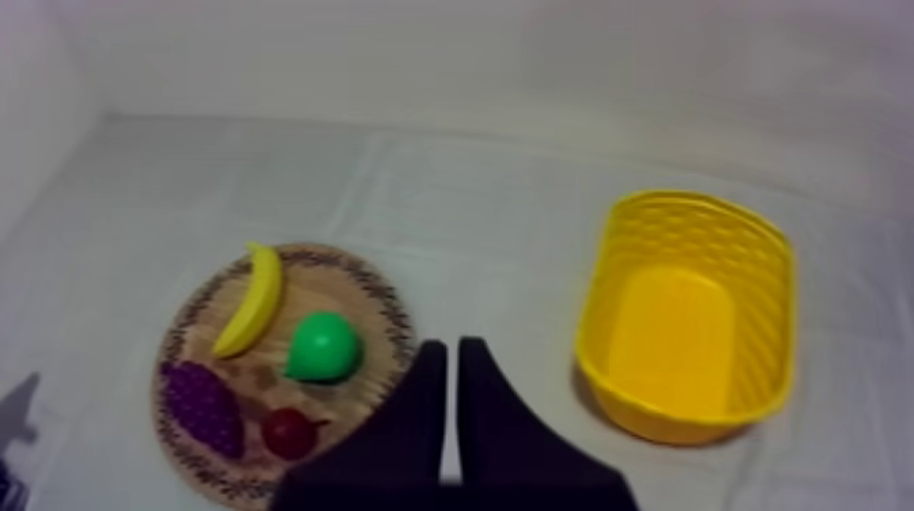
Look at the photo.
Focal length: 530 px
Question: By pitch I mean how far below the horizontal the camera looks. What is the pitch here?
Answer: about 53°

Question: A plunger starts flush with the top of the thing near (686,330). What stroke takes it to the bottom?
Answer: about 4 in

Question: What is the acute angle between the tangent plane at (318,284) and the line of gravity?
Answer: about 82°

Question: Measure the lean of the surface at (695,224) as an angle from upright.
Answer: about 6°

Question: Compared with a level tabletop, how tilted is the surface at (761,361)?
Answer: about 77°

